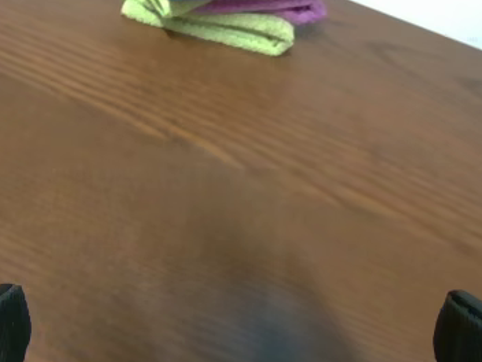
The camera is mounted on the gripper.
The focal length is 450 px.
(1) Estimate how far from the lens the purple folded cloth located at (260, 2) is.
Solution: 39.9 cm
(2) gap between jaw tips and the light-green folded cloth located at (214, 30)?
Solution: 35.4 cm
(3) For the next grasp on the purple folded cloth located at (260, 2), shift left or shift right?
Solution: right
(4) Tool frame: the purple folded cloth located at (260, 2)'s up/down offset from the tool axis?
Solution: up: 1.8 cm
